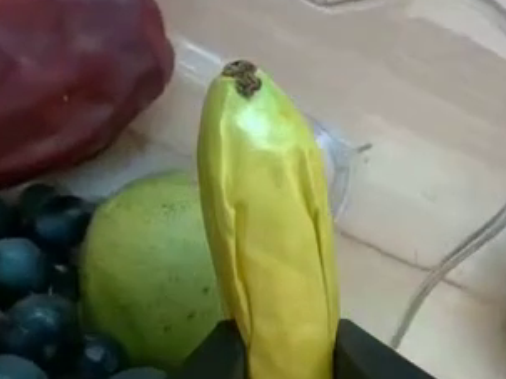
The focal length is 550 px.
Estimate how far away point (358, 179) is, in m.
0.220
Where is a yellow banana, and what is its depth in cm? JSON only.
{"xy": [274, 212], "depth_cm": 8.8}
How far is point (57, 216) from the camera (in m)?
0.161
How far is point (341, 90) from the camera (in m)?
0.216
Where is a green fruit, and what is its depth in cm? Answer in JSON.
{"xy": [151, 279], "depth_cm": 14.1}
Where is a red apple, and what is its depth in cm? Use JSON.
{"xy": [40, 62], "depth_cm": 14.9}
